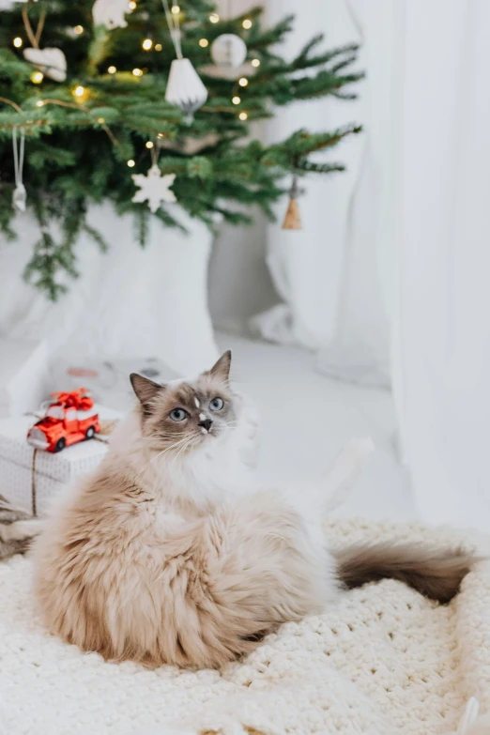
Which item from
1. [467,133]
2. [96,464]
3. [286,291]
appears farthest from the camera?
[286,291]

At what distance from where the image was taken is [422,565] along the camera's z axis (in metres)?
1.02

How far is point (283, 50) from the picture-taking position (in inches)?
96.8

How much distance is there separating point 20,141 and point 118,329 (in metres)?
0.58

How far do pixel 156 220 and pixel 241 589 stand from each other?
4.40 feet

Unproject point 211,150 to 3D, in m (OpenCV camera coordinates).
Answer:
(-0.09, -0.59, 1.99)

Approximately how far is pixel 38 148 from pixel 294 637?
1257mm

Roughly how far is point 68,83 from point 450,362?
3.58 feet

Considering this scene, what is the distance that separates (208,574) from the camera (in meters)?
0.86

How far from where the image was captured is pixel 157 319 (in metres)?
2.08

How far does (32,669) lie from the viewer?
875 millimetres

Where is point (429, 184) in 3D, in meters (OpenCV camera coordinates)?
(0.42, -0.42, 1.65)

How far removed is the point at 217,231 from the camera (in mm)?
2035

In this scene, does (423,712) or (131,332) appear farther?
(131,332)

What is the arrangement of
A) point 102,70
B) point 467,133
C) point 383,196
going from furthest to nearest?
point 383,196
point 102,70
point 467,133

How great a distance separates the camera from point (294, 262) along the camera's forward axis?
2.57 m

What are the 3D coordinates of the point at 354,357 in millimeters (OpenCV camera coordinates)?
(369, -35, 2441)

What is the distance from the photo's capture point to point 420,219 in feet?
5.37

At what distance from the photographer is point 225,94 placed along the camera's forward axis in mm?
1928

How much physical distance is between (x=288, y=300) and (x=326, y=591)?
181 centimetres

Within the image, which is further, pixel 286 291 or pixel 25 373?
pixel 286 291

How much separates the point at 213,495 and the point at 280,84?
1299mm
